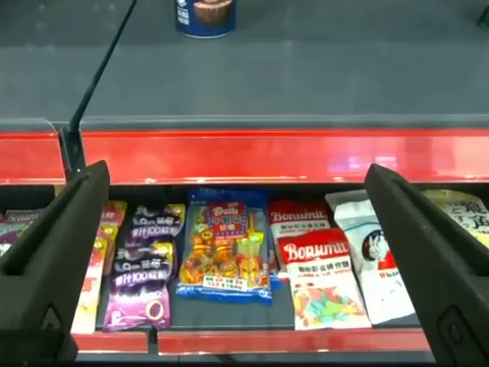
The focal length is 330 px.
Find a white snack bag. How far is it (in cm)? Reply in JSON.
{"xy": [388, 302], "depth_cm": 55.1}
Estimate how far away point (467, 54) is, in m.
0.32
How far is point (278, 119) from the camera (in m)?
0.24
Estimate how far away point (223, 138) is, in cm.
23.8
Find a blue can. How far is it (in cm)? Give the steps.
Location: (205, 15)
Endpoints: (176, 18), (234, 18)
Size in pixels = 234 − 176 = 58 px
Real size ≈ 6.1 cm
Distance = focal length × real size ÷ size in pixels = 330 × 6.1 ÷ 58 = 34.7 cm
